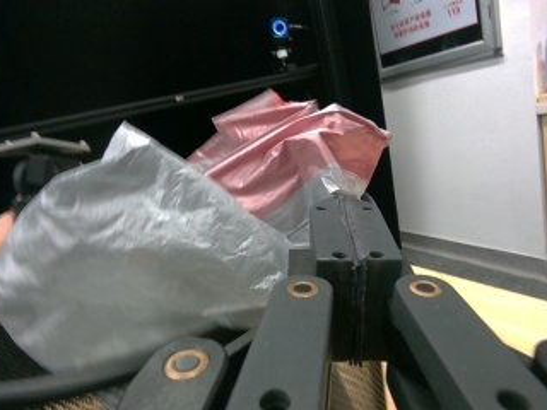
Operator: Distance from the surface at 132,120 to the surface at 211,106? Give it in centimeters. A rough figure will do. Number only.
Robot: 30
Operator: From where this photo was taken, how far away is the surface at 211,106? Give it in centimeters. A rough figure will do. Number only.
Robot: 150
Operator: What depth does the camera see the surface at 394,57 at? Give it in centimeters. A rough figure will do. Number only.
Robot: 169
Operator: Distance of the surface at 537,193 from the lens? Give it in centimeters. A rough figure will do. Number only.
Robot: 138
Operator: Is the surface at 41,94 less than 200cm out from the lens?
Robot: yes
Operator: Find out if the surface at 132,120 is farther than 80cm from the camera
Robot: yes
